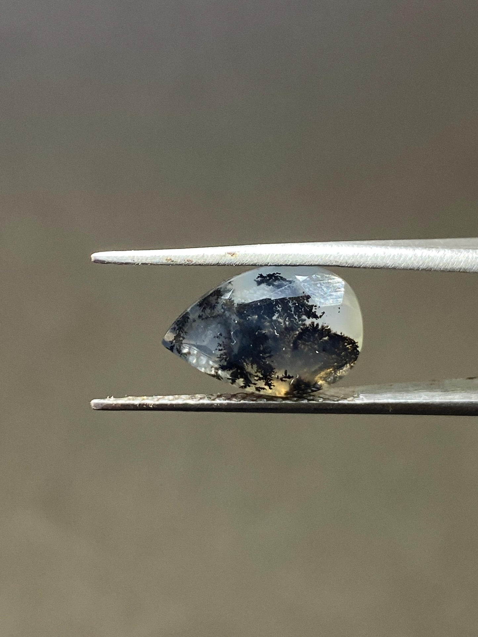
I need to know if the gemstone is closer than 3.9 cm to the camera. (Y/N) N
From this vantage point, how far off is pixel [245, 363]? Tell me briefly. About 5.9 cm from the camera.
camera to pixel [267, 338] distance pls
Tell me briefly. The camera is 5.8 cm from pixel [267, 338].
Quick one: depth of pixel [388, 256]? Tell me briefly. About 5.1 cm.
Depth reading at pixel [454, 253]? Tell me briefly. About 5.2 cm from the camera.
what's the real distance pixel [388, 256] to the gemstone at [273, 331]
Tell me briefly. My estimate is 1.0 cm.
